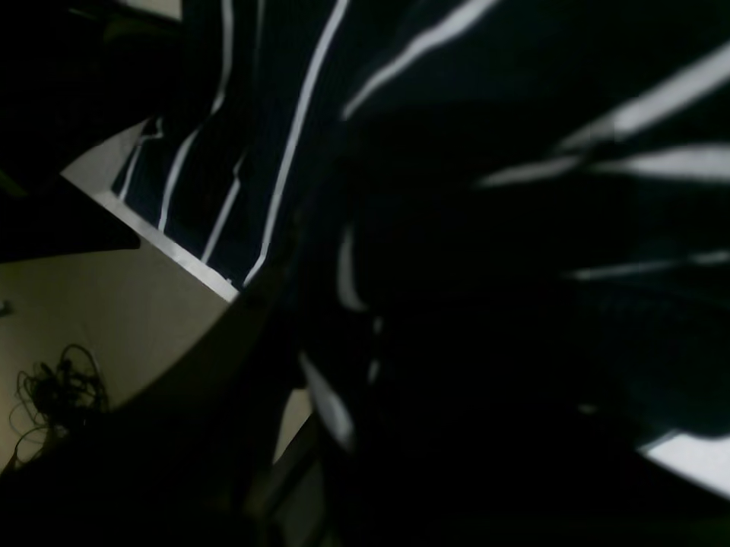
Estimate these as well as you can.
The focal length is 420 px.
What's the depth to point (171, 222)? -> 22.8 cm
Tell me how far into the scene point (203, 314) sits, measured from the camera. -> 115.9 cm
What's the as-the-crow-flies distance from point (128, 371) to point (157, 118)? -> 143.5 cm
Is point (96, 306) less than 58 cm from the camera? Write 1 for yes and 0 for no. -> 0
